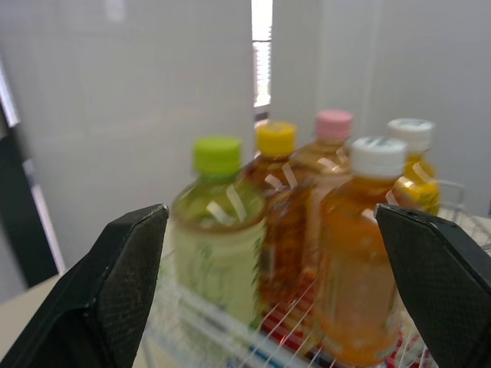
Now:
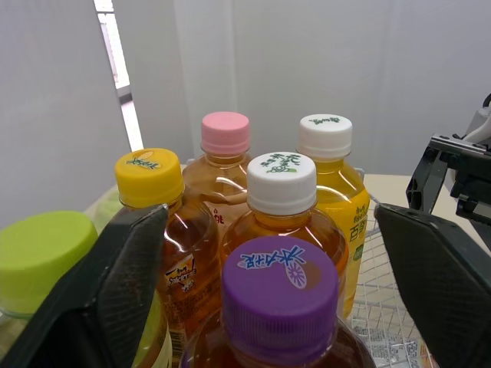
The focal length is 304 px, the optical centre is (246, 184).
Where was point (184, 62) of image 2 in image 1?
[315, 84]
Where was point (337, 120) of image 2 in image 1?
[421, 123]
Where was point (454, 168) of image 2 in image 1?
out of view
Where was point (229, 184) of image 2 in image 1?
[328, 164]
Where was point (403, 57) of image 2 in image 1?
out of view
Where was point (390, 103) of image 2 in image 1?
out of view
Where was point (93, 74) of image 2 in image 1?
[239, 90]
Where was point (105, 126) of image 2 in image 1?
[239, 132]
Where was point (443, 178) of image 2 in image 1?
out of view
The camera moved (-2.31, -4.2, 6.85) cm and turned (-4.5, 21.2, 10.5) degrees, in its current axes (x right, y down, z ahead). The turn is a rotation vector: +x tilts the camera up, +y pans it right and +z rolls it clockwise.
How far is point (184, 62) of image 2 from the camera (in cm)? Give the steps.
Match in image 1: (315, 84)
Lens distortion: small
Without the rotation = (315, 84) rotated by (4.5, -21.2, -10.5) degrees = (180, 56)
Parallax in y = 56 − 62 = -6 px, too small to triangulate
Depth ≈ 80.7 cm
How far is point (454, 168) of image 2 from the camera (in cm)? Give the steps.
Match in image 1: out of view, so can't triangulate
Depth ≈ 18.5 cm
